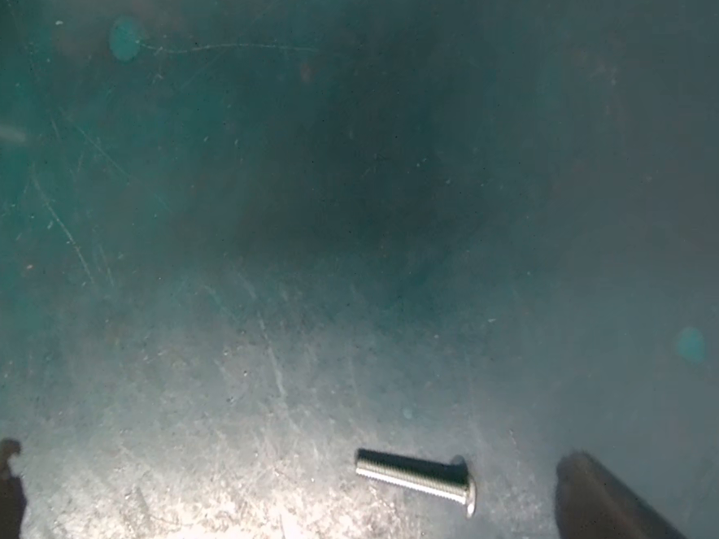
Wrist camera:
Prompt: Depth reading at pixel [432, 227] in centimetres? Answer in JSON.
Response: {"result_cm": 19.1}

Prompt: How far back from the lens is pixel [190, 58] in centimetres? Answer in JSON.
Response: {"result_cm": 18.1}

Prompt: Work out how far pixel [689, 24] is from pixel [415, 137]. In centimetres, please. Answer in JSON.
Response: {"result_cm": 9.6}

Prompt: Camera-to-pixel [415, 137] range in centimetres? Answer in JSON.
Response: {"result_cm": 18.8}

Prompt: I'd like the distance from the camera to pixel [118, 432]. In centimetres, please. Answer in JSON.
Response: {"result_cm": 19.2}

